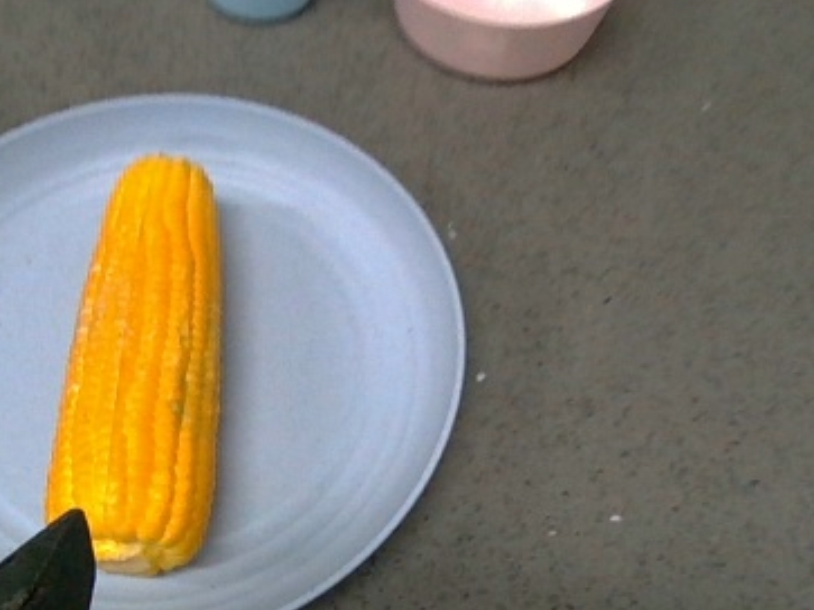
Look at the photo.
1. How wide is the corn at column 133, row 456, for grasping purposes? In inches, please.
Around 1.9 inches.
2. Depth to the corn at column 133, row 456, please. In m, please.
Around 0.268 metres.
